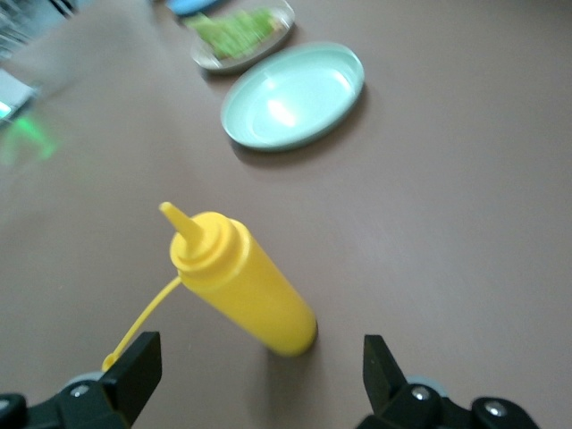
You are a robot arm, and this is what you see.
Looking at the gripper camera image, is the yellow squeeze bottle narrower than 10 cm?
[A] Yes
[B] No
A
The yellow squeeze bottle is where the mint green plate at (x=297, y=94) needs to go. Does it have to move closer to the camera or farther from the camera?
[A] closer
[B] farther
A
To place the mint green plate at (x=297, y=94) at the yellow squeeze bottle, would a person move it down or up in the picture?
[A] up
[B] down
B
